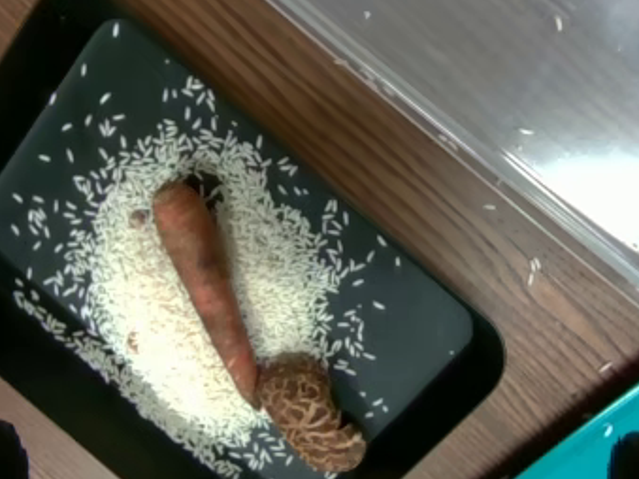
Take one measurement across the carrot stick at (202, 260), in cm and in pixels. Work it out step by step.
Actual size ≈ 10.4 cm
Edge pixels: (166, 188), (257, 370)
Size in the image = sqrt((257 - 166)^2 + (370 - 188)^2) = 203 px
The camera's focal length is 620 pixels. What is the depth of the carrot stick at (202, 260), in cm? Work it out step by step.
Distance from the camera = focal length * actual size / size in the image = 620 * 10.4 / 203 = 31.8 cm
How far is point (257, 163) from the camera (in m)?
0.310
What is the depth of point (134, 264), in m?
0.328
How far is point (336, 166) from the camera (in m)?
0.307
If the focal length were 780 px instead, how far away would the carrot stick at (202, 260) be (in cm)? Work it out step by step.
Distance from the camera = focal length * actual size / size in the image = 780 * 10.4 / 203 = 40.0 cm
